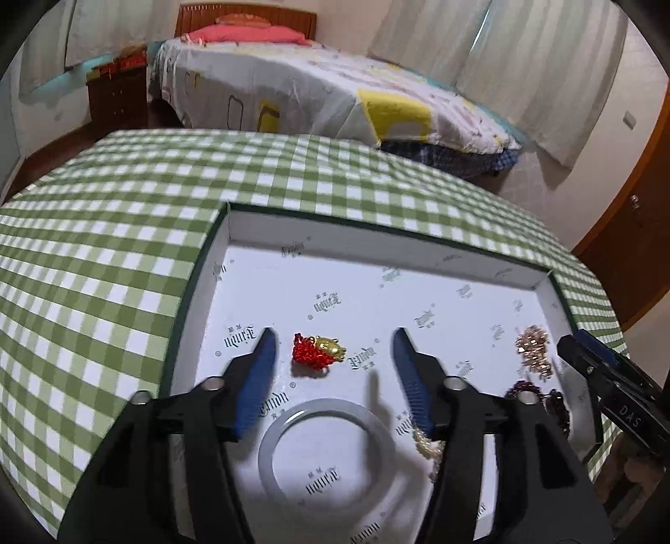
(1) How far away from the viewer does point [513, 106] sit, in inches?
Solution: Close to 38.9 inches.
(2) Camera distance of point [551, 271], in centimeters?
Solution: 21.5 centimeters, roughly.
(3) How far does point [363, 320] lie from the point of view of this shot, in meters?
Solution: Point [363, 320] sits about 0.162 meters away.
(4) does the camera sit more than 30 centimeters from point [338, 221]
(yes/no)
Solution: No
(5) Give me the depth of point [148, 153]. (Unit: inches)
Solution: 8.5 inches or so.
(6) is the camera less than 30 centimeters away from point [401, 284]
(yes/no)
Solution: Yes
